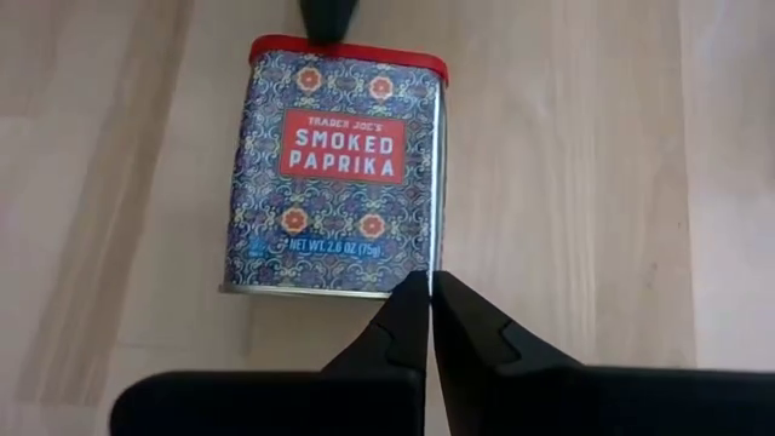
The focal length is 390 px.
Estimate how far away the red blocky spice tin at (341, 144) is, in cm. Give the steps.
Actual size ≈ 7.2 cm
Endpoints: (329, 295), (350, 45)
Size in pixels = sqrt((350 - 329)^2 + (295 - 45)^2) = 251 px
Depth = focal length * actual size / size in pixels = 390 * 7.2 / 251 = 11.2 cm
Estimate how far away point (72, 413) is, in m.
0.133
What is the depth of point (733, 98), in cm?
19.1
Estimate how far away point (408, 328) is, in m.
0.071
